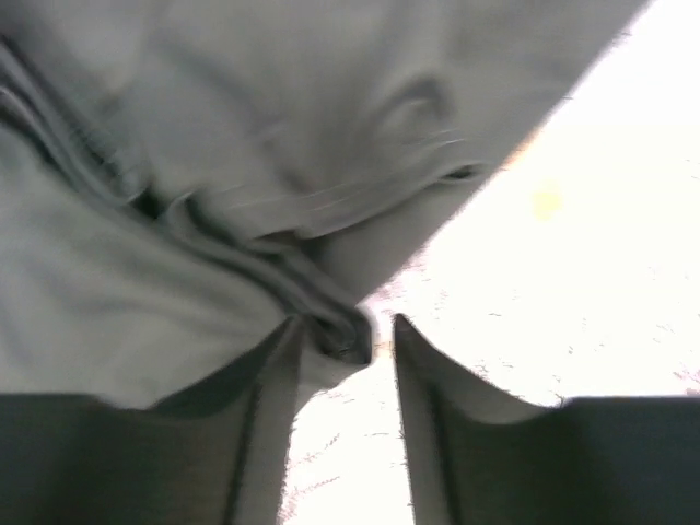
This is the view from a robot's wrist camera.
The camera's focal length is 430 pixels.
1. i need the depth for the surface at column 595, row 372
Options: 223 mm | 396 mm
223 mm
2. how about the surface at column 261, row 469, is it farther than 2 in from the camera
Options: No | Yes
Yes
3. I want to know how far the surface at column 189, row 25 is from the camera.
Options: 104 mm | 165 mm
165 mm
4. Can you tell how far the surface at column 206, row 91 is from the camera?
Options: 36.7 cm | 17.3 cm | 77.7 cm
17.3 cm
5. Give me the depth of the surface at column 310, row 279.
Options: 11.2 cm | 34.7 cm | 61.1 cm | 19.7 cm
19.7 cm
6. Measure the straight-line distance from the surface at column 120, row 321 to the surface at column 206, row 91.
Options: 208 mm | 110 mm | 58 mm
110 mm
